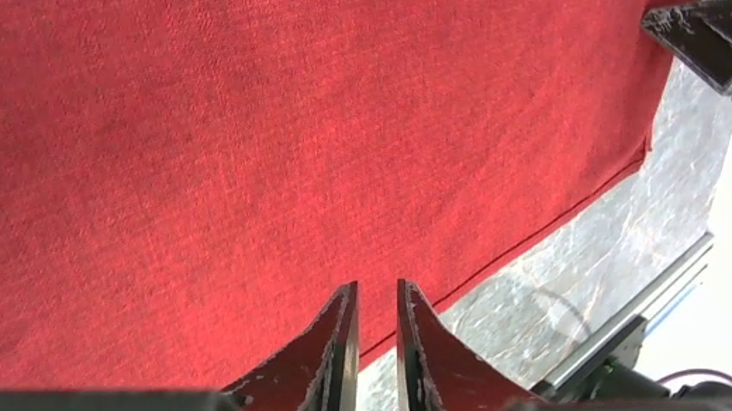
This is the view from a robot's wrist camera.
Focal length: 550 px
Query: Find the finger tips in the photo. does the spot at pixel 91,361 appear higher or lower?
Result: lower
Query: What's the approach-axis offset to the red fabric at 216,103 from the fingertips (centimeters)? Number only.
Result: 6.7
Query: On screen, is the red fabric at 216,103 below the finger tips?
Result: no
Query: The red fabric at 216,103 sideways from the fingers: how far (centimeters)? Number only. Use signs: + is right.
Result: -5.3
